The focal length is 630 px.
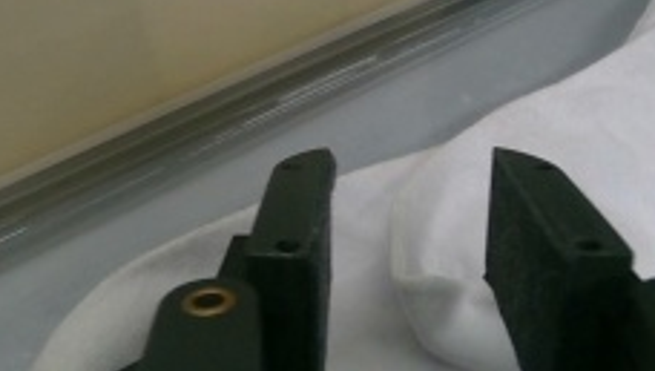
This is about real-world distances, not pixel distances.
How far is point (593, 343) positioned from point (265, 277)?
0.130 feet

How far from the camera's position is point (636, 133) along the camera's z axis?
15.6 cm

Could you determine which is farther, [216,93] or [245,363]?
[216,93]

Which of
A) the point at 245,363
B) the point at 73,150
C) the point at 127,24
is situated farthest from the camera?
the point at 73,150

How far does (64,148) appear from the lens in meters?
0.154

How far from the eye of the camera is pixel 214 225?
0.419 feet

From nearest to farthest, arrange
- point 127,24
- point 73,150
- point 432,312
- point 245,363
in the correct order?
point 245,363 < point 432,312 < point 127,24 < point 73,150

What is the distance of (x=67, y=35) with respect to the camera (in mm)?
128

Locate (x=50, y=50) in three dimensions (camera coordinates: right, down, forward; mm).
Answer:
(-57, -28, 129)

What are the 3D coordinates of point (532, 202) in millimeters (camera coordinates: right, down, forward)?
(28, 2, 83)

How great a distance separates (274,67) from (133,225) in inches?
2.27

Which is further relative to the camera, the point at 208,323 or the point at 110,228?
the point at 110,228

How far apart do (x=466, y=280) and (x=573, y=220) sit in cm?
4.2

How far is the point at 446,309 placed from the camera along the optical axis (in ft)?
0.358

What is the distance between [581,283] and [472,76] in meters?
0.118

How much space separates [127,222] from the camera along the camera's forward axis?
5.95 inches

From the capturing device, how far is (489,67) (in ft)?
0.595

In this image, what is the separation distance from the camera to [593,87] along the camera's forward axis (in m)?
0.162

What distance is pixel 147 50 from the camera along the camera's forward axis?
0.145m

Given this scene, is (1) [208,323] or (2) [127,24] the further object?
(2) [127,24]

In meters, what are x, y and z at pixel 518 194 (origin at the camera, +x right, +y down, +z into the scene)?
(0.027, 0.001, 0.086)

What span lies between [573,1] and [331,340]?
13.6cm

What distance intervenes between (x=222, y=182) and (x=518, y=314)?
0.091 meters
